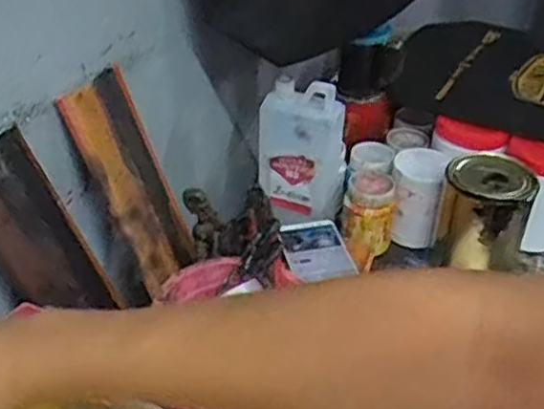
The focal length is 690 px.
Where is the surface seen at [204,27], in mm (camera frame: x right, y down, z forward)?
(-82, -213, 849)

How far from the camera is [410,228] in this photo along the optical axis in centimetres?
91.9

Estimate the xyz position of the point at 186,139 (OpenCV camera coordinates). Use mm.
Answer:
(-115, -87, 949)

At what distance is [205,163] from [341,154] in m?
0.20

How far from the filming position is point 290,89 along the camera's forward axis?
85.7 cm

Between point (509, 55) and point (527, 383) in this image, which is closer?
point (527, 383)

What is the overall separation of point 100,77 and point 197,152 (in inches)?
10.53

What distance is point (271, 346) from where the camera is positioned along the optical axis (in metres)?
0.32

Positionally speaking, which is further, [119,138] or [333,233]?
[333,233]

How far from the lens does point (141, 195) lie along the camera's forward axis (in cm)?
75.6

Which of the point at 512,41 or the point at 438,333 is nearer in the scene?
the point at 438,333

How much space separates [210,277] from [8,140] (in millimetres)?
231

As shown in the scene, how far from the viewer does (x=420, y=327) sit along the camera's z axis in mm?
297

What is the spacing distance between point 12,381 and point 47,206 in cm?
32.2

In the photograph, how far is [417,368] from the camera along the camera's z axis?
0.29m

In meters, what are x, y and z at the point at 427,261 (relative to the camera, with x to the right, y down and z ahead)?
(0.210, 0.076, 0.927)

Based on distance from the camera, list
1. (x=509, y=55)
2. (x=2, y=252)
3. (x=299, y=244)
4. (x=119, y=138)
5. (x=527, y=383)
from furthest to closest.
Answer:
(x=509, y=55)
(x=299, y=244)
(x=119, y=138)
(x=2, y=252)
(x=527, y=383)

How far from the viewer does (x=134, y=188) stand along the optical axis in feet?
2.46

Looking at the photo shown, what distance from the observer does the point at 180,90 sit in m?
0.91

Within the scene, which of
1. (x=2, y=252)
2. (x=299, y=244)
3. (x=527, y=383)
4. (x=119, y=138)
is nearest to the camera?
(x=527, y=383)

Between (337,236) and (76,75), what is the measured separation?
35.2 cm

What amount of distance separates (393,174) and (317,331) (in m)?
0.61

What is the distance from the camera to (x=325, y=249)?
2.729 feet
